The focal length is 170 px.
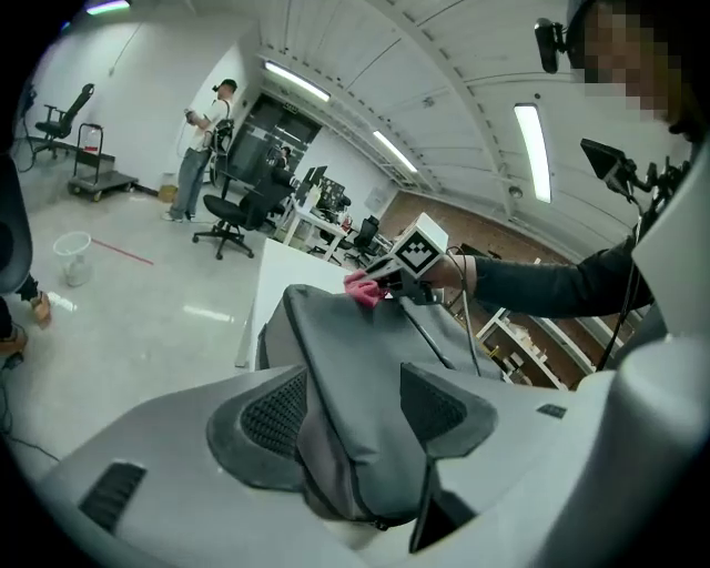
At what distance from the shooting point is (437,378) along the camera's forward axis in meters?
0.071

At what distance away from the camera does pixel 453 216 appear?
3462mm

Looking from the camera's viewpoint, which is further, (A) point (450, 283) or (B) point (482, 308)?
(B) point (482, 308)

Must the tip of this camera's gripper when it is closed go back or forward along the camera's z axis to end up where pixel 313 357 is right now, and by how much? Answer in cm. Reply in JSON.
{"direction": "forward", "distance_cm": 2.6}

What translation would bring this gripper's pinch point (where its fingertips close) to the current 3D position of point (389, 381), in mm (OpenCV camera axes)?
(29, 56, 60)

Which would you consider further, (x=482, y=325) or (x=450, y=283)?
(x=482, y=325)

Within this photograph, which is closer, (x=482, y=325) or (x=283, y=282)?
(x=283, y=282)

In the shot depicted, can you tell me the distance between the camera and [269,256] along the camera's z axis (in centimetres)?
47.0

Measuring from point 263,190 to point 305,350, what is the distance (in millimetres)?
2122

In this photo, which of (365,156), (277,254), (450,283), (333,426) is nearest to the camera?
(333,426)

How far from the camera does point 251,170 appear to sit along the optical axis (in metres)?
3.557

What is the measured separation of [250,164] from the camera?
11.381 ft

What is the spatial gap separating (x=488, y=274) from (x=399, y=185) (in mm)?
5928

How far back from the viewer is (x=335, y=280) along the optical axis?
0.627m

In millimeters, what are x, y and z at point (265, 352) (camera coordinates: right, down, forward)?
(-99, 75, 162)

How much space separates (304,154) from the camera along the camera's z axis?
149.66 inches

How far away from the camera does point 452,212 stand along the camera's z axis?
350.6 cm

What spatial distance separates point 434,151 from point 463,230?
1.732 meters

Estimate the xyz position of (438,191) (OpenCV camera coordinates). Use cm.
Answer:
(217.6, -244.5, 388.4)

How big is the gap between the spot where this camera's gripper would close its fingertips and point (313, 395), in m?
0.060

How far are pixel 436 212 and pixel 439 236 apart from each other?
14.498ft

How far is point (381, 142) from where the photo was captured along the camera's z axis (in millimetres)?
3406

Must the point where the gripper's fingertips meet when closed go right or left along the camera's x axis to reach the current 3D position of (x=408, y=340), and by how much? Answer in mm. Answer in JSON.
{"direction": "right", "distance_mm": 80}

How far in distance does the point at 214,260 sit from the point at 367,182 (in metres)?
4.691

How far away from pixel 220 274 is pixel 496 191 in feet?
14.131

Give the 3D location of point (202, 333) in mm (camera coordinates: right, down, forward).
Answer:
(-955, 311, 803)

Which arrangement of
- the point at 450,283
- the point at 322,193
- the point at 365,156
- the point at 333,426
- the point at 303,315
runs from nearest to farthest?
1. the point at 333,426
2. the point at 303,315
3. the point at 450,283
4. the point at 322,193
5. the point at 365,156
